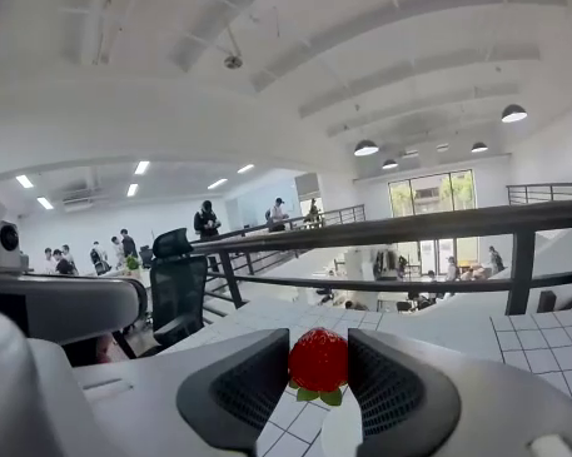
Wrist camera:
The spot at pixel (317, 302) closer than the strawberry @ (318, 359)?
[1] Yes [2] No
2
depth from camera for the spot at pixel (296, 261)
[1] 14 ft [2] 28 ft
1
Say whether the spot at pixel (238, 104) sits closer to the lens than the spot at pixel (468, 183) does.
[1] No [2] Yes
2
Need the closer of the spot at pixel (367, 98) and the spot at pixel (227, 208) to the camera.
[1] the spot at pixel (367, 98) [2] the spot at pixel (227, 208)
1
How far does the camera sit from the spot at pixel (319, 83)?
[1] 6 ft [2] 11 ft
2
